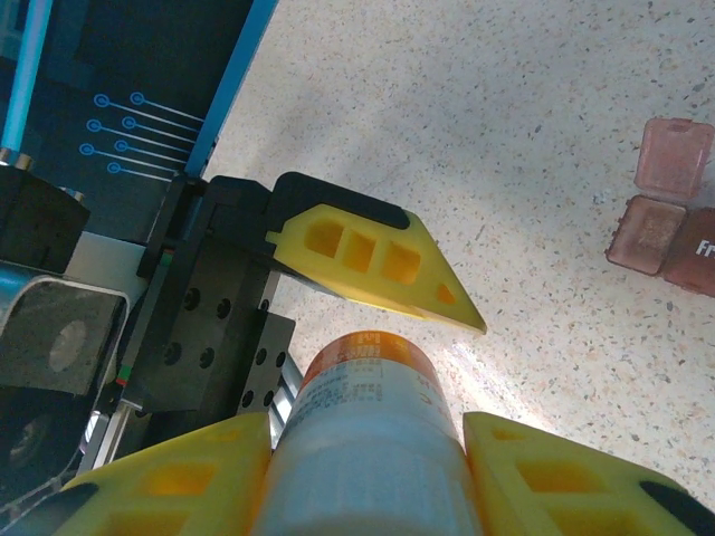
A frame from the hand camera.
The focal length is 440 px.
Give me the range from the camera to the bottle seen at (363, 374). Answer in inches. 4.1 inches
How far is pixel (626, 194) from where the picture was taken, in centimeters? 25.1 centimeters
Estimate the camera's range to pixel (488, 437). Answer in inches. 3.1 inches
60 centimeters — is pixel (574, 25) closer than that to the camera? yes
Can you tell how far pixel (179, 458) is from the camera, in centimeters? 7.0 centimeters
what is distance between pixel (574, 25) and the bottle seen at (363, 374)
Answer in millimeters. 290 millimeters
